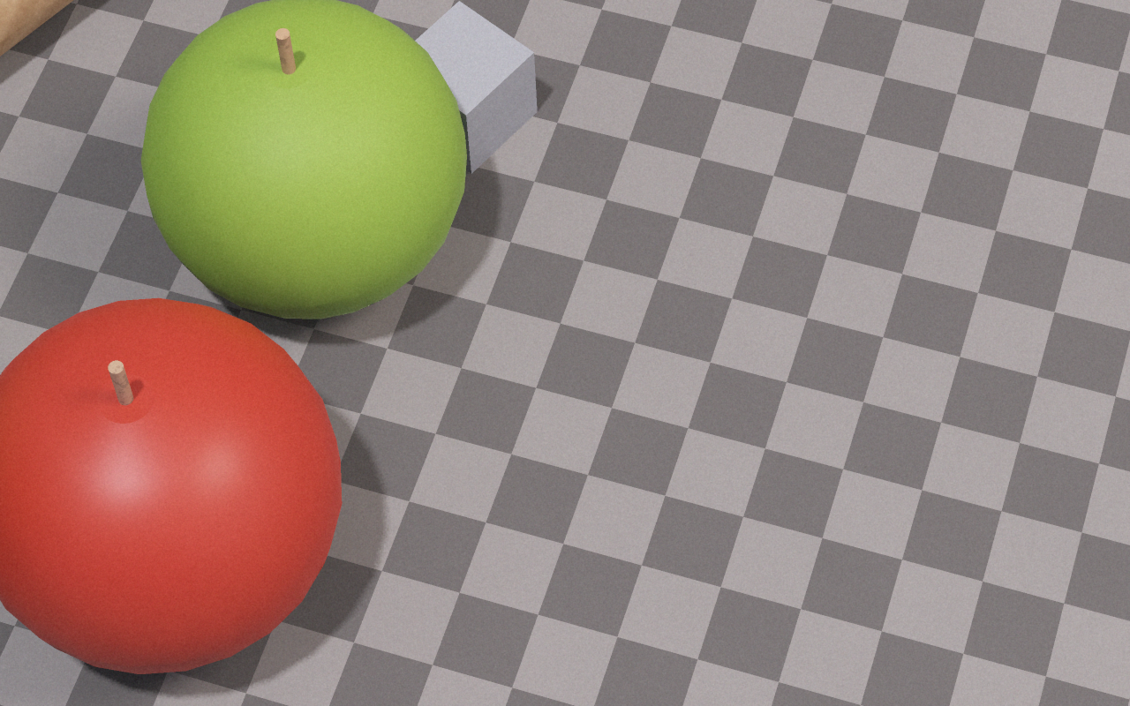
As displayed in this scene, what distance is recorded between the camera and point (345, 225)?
1.589ft

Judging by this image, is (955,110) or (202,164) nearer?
(202,164)

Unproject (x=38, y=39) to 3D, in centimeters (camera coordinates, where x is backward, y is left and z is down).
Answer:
(-56.0, 10.8, -6.4)

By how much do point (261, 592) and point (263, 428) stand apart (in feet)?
0.090

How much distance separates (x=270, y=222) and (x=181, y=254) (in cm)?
2.6

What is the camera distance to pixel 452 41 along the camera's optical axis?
0.533m

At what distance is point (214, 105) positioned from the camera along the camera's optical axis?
0.485 m

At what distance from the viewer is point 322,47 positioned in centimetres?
48.9

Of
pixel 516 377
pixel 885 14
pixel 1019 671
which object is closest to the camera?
pixel 1019 671

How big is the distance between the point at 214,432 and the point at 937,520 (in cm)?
13.7

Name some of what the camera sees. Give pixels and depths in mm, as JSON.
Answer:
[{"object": "cube", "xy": [483, 78], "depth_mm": 528}]

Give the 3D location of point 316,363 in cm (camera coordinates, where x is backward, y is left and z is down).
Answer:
(-51.9, 4.7, 0.2)

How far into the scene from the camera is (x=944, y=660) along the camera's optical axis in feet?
1.588

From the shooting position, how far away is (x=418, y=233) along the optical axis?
495 mm

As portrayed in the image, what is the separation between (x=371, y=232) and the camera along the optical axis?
0.487 meters

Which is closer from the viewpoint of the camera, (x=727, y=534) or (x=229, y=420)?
(x=229, y=420)

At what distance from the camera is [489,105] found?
1.735ft
